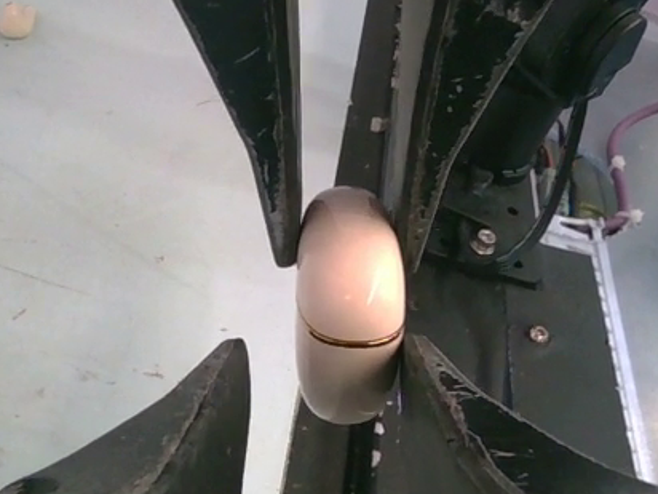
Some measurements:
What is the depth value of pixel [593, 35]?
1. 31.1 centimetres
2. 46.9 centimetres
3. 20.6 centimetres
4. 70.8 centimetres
1.
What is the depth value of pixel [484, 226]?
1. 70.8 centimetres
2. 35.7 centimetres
2.
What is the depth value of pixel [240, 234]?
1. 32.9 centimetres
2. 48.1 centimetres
1.
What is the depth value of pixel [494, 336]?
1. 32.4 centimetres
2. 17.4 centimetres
1.
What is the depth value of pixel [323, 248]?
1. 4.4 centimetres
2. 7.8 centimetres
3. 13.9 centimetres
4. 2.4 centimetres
3.
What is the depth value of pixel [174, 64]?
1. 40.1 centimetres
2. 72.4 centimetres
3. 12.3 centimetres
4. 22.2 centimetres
1.
